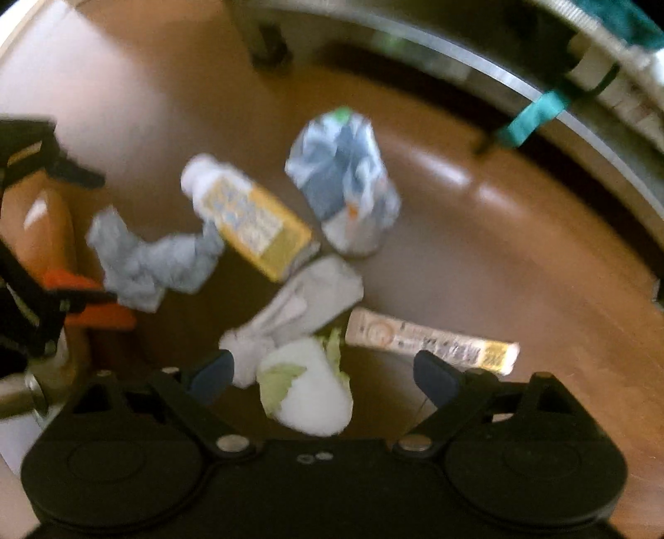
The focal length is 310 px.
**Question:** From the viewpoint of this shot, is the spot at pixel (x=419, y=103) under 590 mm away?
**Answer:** yes

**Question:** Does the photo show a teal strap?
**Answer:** yes

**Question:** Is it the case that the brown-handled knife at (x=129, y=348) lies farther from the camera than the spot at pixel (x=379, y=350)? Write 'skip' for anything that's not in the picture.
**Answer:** skip

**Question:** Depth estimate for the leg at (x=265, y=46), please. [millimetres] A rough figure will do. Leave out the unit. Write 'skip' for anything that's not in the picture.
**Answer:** 234

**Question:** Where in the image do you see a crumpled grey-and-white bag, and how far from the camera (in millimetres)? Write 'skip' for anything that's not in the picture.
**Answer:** (x=345, y=183), 213 mm

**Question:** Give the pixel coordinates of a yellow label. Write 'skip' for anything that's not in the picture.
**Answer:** (x=245, y=212)

